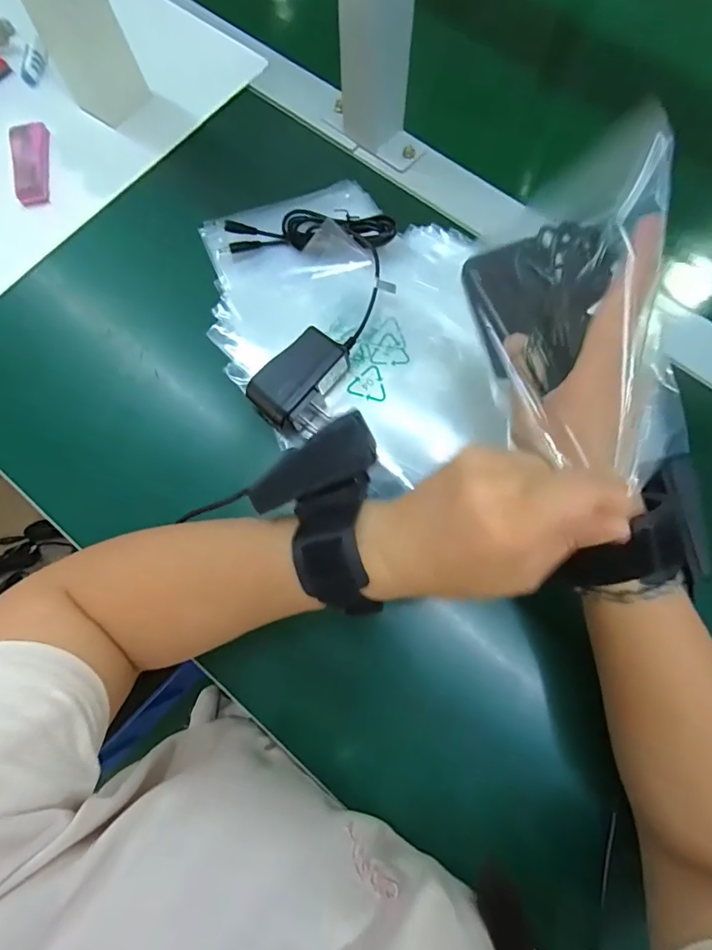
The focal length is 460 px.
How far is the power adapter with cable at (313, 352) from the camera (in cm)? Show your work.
Edges: (300, 208), (300, 434)
True size ≈ 17.6 cm
Size in the image = 434 - 208 = 226 px
Depth = focal length · true size / size in the image = 460 · 17.6 / 226 = 35.8 cm
